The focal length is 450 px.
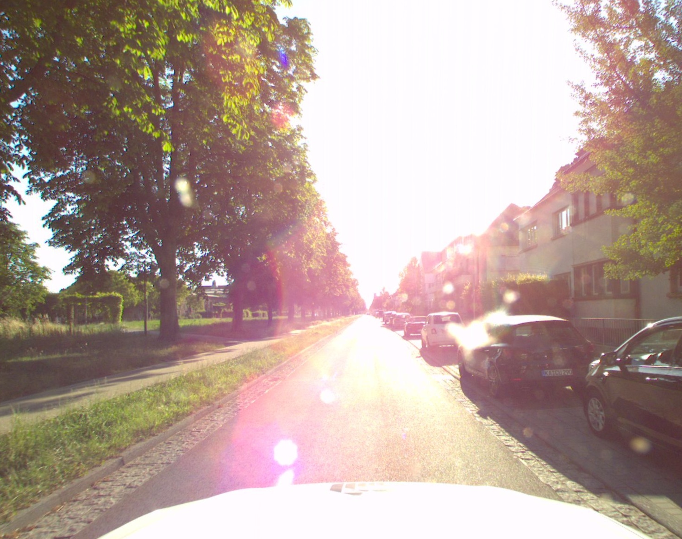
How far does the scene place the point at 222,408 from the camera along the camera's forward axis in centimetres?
786

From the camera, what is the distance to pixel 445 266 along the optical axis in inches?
2111

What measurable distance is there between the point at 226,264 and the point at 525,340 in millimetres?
23646

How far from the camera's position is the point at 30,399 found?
8.13 meters

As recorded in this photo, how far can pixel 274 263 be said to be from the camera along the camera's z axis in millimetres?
29340

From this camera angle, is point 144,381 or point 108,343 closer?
point 144,381

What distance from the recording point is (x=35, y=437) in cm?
507

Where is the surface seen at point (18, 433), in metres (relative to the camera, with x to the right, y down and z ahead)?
(-4.01, 2.03, 5.63)

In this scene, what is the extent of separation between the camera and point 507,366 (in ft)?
24.2

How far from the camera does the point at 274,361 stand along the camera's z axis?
13996 mm

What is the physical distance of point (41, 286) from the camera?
139 ft

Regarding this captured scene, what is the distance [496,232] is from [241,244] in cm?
2375

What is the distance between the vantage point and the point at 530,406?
272 inches

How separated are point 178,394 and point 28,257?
4442cm

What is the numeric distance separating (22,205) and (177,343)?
29.9ft

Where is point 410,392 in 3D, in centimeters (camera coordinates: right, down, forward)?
(142, 242, 870)

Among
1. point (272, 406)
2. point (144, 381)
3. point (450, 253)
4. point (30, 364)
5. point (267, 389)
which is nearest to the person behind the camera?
point (272, 406)

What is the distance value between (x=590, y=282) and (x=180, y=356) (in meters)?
15.7

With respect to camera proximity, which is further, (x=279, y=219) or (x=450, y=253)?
(x=450, y=253)

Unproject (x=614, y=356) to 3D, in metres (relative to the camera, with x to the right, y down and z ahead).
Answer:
(3.04, 0.95, 4.77)

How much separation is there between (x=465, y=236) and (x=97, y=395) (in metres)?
42.7

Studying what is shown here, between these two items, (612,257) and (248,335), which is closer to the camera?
(612,257)

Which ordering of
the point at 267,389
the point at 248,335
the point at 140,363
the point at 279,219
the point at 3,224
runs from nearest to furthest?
the point at 267,389
the point at 140,363
the point at 3,224
the point at 279,219
the point at 248,335
